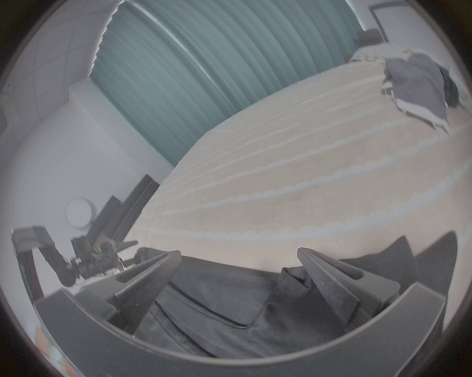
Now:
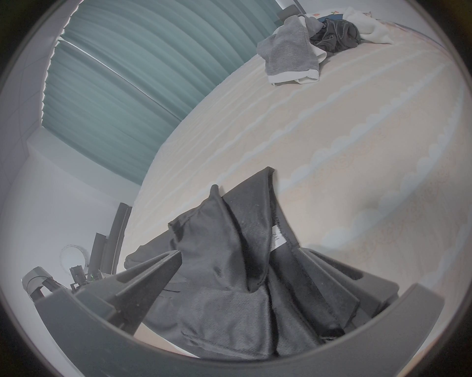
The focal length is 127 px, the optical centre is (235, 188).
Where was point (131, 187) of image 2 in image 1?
[163, 164]
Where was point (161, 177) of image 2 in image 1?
[214, 167]
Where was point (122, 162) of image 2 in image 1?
[161, 136]
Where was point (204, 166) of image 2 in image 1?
[331, 182]
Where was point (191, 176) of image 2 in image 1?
[297, 188]
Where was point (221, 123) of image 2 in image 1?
[339, 127]
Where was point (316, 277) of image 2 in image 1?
on the gripper
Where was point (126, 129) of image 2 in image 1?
[175, 105]
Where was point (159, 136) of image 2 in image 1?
[207, 122]
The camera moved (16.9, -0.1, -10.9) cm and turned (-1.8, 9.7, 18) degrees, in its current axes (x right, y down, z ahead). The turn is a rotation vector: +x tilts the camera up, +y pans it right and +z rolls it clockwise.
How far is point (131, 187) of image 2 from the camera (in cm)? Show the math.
Same point in image 1: (163, 164)
Lens distortion: too large to triangulate
Depth by eye ≈ 201.3 cm
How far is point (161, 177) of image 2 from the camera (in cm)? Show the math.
Same point in image 1: (214, 167)
Lens distortion: too large to triangulate
Depth by eye ≈ 53.1 cm
